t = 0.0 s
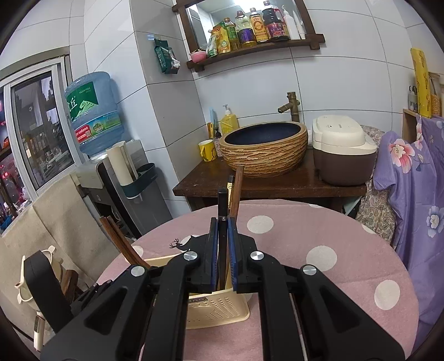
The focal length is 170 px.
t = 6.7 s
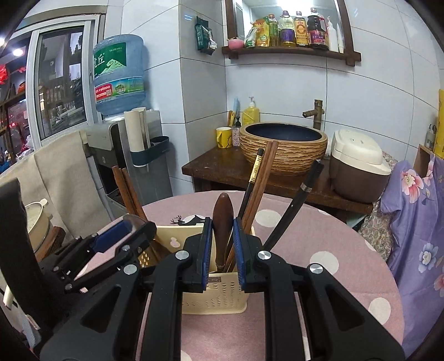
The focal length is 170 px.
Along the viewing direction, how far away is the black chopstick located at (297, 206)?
around 0.116 m
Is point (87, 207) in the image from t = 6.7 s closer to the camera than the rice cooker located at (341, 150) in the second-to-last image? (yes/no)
no
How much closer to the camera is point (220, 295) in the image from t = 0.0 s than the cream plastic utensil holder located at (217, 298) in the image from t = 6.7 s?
0.024 m
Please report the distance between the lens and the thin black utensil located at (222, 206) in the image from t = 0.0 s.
around 0.131 m
